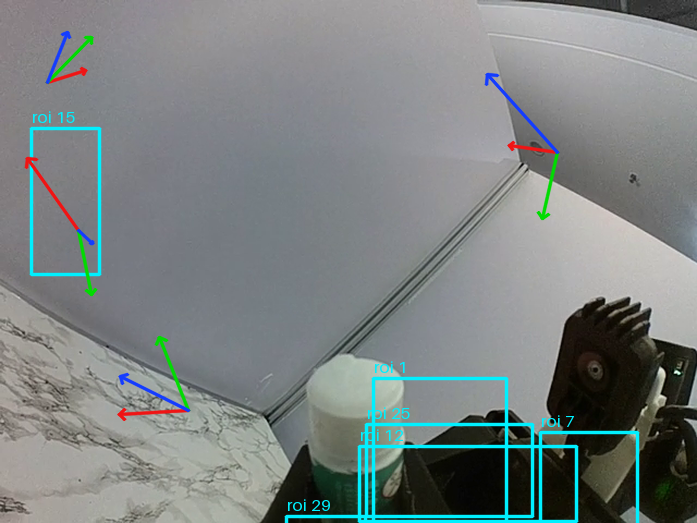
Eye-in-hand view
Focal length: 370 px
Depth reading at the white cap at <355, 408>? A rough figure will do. Depth: 6 cm.
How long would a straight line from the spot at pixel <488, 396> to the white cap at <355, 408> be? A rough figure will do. I get 71 cm.
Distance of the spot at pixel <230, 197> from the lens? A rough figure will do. I'd estimate 55 cm.
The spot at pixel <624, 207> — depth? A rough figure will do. That's 190 cm.
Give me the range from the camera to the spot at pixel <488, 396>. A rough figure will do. Approximately 68 cm.
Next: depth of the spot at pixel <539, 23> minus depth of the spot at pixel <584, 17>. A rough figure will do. Something like 24 cm.
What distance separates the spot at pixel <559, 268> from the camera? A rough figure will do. The camera is 74 cm from the spot at pixel <559, 268>.
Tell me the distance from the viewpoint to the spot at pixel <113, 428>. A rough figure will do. I'd say 38 cm.
